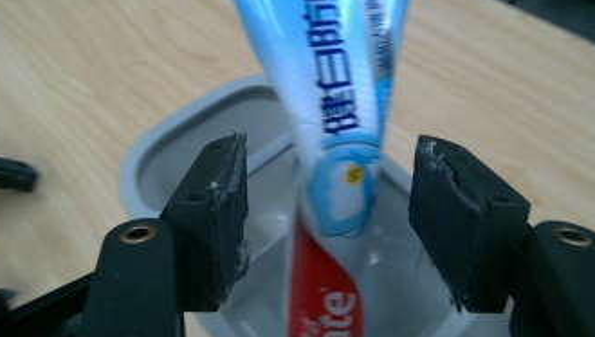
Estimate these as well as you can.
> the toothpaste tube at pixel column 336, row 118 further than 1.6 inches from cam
Yes
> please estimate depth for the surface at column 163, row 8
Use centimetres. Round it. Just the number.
36
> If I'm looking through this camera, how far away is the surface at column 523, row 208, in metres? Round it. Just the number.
0.07
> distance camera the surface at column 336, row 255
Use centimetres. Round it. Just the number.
11
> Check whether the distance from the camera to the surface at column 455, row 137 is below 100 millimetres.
No
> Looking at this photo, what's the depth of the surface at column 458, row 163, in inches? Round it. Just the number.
3
